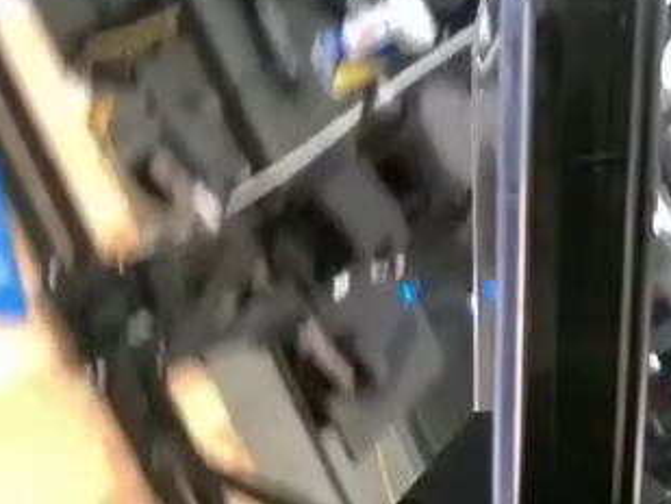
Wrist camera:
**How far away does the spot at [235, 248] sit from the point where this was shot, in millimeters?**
Depth: 405 mm.

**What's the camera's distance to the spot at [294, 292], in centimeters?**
41.1 cm.

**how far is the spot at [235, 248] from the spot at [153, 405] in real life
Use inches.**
roughly 16.3 in

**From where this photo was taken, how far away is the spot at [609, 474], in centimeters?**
Around 5.9 cm.

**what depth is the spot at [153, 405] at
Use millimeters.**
Roughly 759 mm.

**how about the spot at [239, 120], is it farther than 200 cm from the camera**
No.

